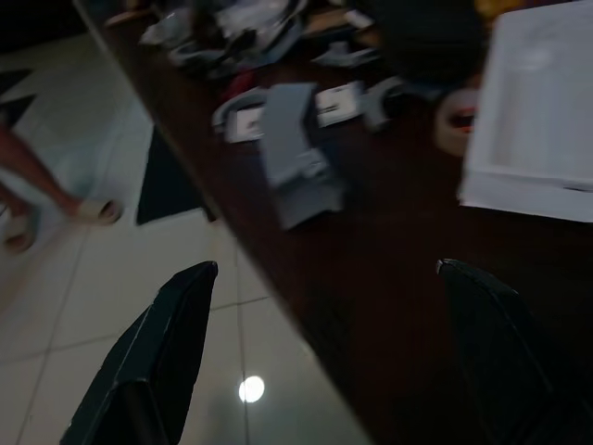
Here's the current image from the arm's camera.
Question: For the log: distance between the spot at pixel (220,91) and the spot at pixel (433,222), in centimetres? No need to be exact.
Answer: Just about 26cm.

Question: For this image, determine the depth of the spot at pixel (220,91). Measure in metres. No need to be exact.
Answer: Somewhere near 0.38m.

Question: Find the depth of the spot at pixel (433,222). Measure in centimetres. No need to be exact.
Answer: The depth is 20cm.

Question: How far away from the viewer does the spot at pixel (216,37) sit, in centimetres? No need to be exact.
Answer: Approximately 43cm.

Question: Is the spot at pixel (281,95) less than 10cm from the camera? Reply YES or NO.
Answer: NO.

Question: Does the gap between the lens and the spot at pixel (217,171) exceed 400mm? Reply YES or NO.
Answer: NO.

